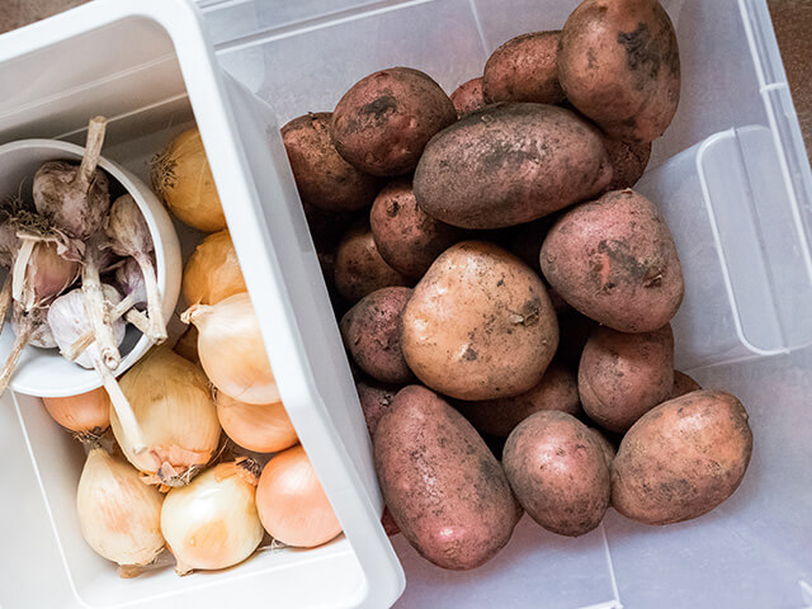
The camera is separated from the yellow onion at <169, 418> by six hundred forty-four millimetres.
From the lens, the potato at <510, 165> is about six hundred six millimetres away.
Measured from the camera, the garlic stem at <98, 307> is six hundred nine millimetres away.
